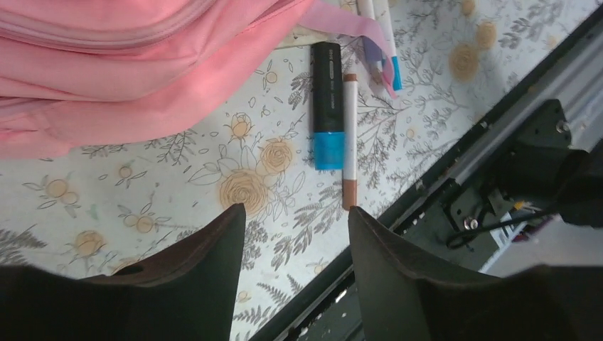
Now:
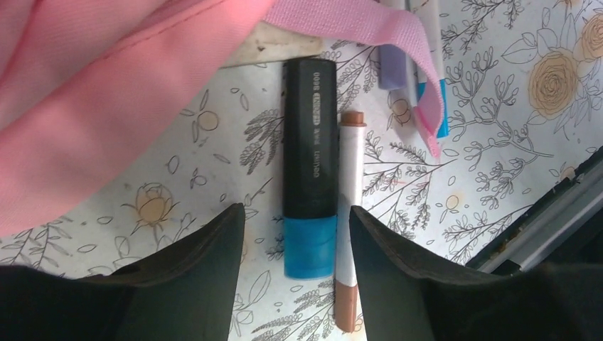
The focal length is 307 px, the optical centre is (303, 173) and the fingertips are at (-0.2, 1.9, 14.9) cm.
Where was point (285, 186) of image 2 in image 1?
[313, 117]
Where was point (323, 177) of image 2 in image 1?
[336, 109]
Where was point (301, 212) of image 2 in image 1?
[324, 129]
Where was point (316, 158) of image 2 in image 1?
[332, 97]
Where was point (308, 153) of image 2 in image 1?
[328, 94]
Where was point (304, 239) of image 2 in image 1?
[325, 144]
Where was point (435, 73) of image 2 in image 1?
[389, 52]
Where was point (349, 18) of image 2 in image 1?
[341, 22]
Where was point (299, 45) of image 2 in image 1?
[315, 36]
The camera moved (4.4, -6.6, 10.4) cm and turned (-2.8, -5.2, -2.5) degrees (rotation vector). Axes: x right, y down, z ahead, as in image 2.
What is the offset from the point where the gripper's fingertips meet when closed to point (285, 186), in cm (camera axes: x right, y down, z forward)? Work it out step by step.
Match in image 1: (313, 117)
Lens distortion: small
Without the rotation = (313, 117) rotated by (2.8, 5.2, 2.5) degrees = (344, 102)
Shift in y = 102 - 186 = -84 px
Pixels from centre = 102 - 173 = -71 px
Depth = (focal length · move down - pixels from centre · move ahead) / shift = (307 · (-6.6) - (-71) · 10.4) / (-84) = (-2026.2 - (-738.4)) / (-84) = -1287.8 / (-84) = 15.3 cm
Right of the camera = (x - centre x) · depth / focal length = (285 - 303) · 15.3 / 307 = -0.9 cm
Down from the camera = (y - centre y) · depth / focal length = (186 - 173) · 15.3 / 307 = 0.6 cm
From the fingertips = (right, down, depth) - fingertips = (-0.9, 0.6, 15.3) - (-0.2, 1.9, 14.9) = (-0.7, -1.3, 0.4) cm
Would closing now pinch that exact spot? maybe
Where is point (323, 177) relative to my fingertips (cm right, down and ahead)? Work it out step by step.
Match in image 1: (336, 109)
Lens distortion: small
Without the rotation = (336, 109) rotated by (2.8, 5.2, 2.5) degrees = (368, 94)
Shift in y = 94 - 177 = -83 px
Pixels from centre = 94 - 173 = -79 px
Depth = (focal length · move down - pixels from centre · move ahead) / shift = (307 · (-6.6) - (-79) · 10.4) / (-83) = (-2026.2 - (-821.6)) / (-83) = -1204.6 / (-83) = 14.5 cm
Right of the camera = (x - centre x) · depth / focal length = (323 - 303) · 14.5 / 307 = 0.9 cm
Down from the camera = (y - centre y) · depth / focal length = (177 - 173) · 14.5 / 307 = 0.2 cm
From the fingertips = (right, down, depth) - fingertips = (0.9, 0.2, 14.5) - (-0.2, 1.9, 14.9) = (1.1, -1.7, -0.4) cm
Would closing now pinch that exact spot? maybe
